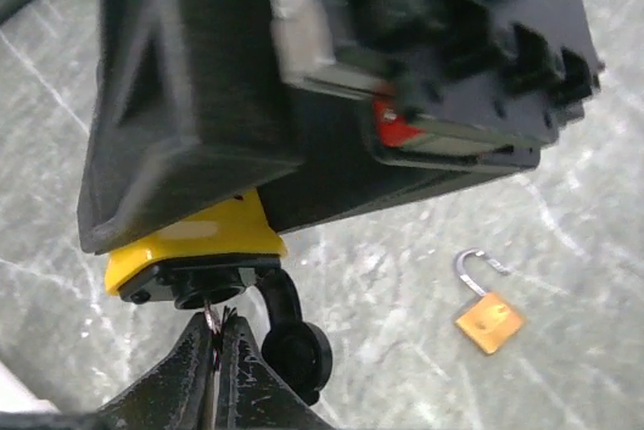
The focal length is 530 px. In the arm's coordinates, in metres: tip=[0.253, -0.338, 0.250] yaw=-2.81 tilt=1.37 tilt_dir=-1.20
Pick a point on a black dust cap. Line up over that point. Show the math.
Black dust cap: pixel (295, 351)
Spot straight below the gripper: (224, 324)
Error right in the picture ~ 0.020 m
Error up in the picture ~ -0.008 m
Picture right, in the arm's axes = (cos(yaw), sin(yaw)) = (cos(-2.81), sin(-2.81)) = (-0.946, -0.326)
Picture up, in the arm's axes = (-sin(yaw), cos(yaw)) = (0.326, -0.946)
Move = error right * picture right + error up * picture up = 0.020 * (-0.946, -0.326) + (-0.008) * (0.326, -0.946) = (-0.022, 0.001) m
New position = tip + move = (0.253, -0.338) + (-0.022, 0.001) = (0.231, -0.337) m
Length of the move = sqrt((-0.022)**2 + 0.001**2) = 0.022 m
Lined up to begin with (within 0.02 m)? 0.022 >= 0.02, so no
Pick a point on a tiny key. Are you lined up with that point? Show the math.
Tiny key: pixel (214, 320)
Spot straight below the gripper: (224, 324)
Error right in the picture ~ 0.000 m
Error up in the picture ~ -0.005 m
Picture right, in the arm's axes = (cos(yaw), sin(yaw)) = (cos(-2.81), sin(-2.81)) = (-0.946, -0.326)
Picture up, in the arm's axes = (-sin(yaw), cos(yaw)) = (0.326, -0.946)
Move = error right * picture right + error up * picture up = 0.000 * (-0.946, -0.326) + (-0.005) * (0.326, -0.946) = (-0.002, 0.005) m
New position = tip + move = (0.253, -0.338) + (-0.002, 0.005) = (0.251, -0.333) m
Length of the move = sqrt((-0.002)**2 + 0.005**2) = 0.005 m
Lined up (within 0.02 m)? 0.005 < 0.02, so yes
